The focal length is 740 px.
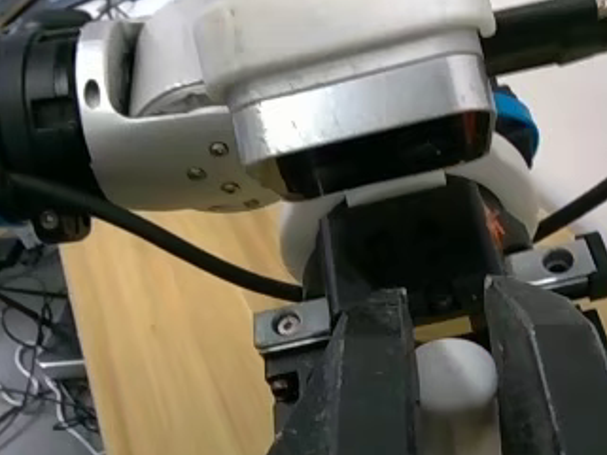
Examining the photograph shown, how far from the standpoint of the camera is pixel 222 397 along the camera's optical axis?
15.15 inches

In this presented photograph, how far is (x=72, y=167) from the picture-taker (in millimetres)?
221

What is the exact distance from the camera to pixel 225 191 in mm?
228

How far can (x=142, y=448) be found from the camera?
0.37 meters

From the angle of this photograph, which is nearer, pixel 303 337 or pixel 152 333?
pixel 303 337

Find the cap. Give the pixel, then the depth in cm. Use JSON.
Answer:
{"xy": [458, 397], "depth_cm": 8.9}

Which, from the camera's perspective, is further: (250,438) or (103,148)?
(250,438)

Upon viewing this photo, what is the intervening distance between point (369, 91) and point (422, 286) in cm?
5.5

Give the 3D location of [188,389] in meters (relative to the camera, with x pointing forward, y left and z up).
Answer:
(0.394, 0.059, -0.085)

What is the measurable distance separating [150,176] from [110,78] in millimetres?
30

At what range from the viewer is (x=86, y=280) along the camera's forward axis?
19.04 inches

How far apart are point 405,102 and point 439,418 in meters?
0.05

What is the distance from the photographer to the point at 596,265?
15.5 centimetres

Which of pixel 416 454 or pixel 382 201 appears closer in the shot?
pixel 416 454

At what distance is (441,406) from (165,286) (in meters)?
0.39

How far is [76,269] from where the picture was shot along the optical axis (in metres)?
0.49

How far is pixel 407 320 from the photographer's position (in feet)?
0.28

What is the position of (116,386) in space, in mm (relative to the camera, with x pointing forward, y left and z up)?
(408, 99, -86)
